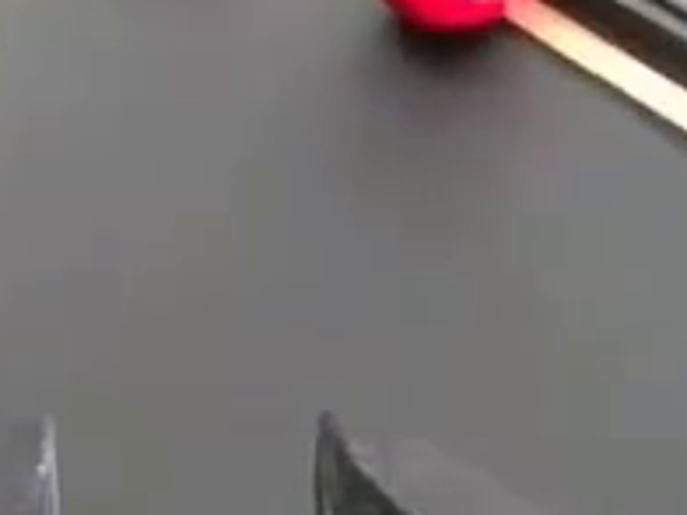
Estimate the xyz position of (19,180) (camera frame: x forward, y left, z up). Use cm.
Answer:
(43.2, 12.6, 3.1)

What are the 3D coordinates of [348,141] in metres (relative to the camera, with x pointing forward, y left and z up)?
(0.447, 0.000, 0.044)

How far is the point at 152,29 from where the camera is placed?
49.3cm

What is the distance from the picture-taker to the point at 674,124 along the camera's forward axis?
1.486ft

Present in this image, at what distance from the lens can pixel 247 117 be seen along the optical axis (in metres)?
0.456

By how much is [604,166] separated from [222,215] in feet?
0.449

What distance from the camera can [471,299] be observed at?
400mm

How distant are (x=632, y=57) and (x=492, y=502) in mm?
414

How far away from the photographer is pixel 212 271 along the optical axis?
40.4 cm

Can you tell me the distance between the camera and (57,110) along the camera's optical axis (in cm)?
45.8

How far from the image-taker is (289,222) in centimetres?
42.0

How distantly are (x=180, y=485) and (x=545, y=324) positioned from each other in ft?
0.429

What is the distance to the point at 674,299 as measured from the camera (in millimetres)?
402

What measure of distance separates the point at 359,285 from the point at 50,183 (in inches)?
4.98

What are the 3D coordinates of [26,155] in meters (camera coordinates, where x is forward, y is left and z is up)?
(0.441, 0.126, 0.041)

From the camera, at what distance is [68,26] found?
49.5cm

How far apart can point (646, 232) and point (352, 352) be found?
11.2 cm
